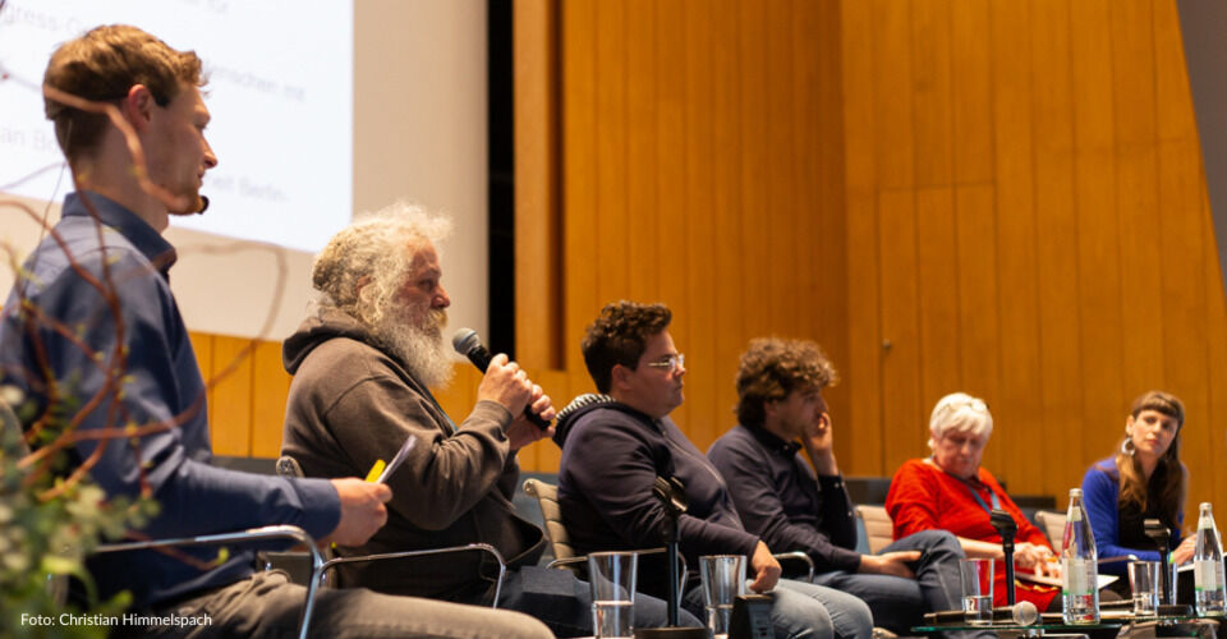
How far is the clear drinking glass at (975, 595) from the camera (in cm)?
289.8
